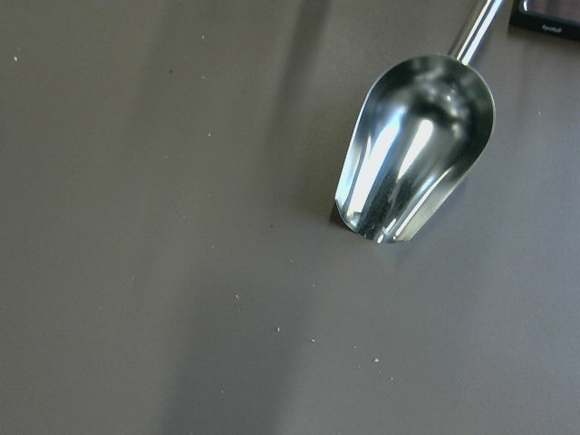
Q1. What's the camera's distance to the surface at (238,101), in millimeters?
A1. The surface at (238,101) sits about 370 millimeters away.

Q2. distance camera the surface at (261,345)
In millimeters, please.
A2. Close to 337 millimeters.

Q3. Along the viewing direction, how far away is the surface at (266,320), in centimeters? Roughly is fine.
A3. I'd say 34 centimeters.

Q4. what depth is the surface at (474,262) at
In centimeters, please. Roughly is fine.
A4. It's roughly 34 centimeters from the lens.

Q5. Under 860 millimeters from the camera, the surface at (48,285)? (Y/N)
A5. Y.

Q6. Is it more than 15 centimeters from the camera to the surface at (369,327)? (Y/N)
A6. Y.

